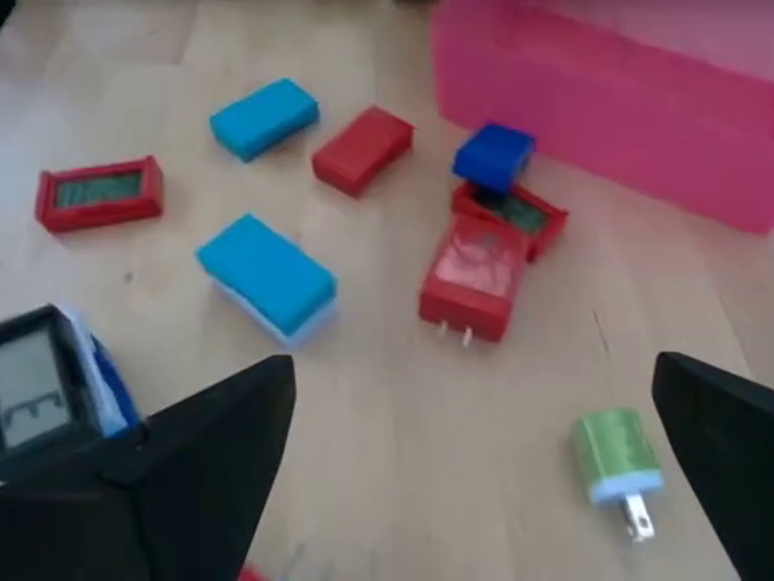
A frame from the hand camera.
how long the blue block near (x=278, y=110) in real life 6.4 centimetres end to end.
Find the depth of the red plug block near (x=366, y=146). Around 31.9 centimetres.
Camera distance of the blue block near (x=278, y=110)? Roughly 33.3 centimetres.
